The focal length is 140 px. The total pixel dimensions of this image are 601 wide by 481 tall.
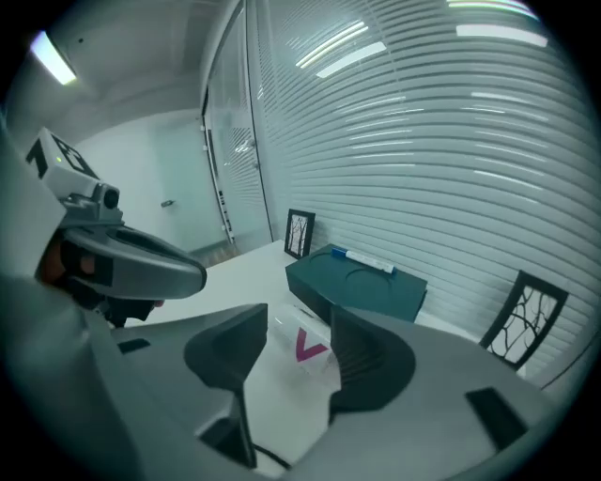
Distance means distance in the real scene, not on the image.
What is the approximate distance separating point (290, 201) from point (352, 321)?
467 millimetres

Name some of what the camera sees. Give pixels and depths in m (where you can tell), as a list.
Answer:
- clear plastic wrapper (308, 349)
- blue cap (339, 253): 0.312 m

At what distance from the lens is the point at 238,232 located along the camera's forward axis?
1.290 metres

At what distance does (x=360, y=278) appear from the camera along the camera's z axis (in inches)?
9.47

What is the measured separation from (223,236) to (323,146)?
8.549 ft

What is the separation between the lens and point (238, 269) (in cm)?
43.2

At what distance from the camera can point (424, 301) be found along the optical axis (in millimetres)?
212

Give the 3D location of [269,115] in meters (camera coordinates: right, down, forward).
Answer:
(-0.108, -0.453, 0.422)

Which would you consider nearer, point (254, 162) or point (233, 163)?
point (254, 162)

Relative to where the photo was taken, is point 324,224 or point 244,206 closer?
point 324,224

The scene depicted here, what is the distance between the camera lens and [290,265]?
30.5 centimetres

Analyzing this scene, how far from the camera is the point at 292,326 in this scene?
0.569 ft

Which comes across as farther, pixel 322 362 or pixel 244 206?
pixel 244 206

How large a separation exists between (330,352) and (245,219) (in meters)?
0.979

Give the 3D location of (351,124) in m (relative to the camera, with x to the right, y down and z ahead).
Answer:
(0.109, -0.238, 0.242)

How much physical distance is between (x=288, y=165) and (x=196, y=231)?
8.174 ft

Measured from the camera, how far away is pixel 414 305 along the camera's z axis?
0.166 m

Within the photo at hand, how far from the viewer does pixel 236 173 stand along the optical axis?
86.8 cm
